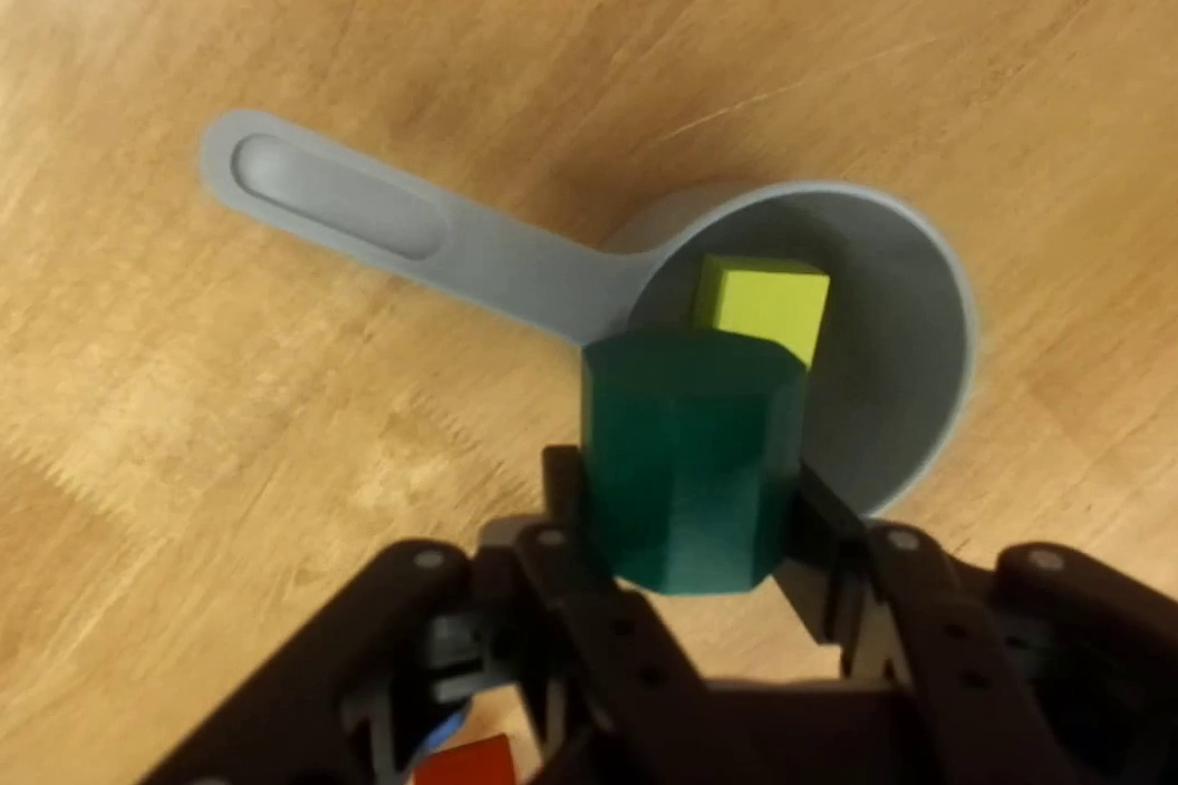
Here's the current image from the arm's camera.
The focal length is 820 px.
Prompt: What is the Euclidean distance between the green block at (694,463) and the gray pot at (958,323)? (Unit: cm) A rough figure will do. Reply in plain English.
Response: The real-world distance between the green block at (694,463) and the gray pot at (958,323) is approximately 9 centimeters.

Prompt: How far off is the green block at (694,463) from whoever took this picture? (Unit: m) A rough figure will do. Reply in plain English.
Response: Seen from the camera, the green block at (694,463) lies at a depth of 0.13 meters.

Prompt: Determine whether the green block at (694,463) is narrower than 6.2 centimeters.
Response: yes

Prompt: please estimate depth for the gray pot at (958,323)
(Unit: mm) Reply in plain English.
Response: The distance between the lens and the gray pot at (958,323) is 179 millimeters.

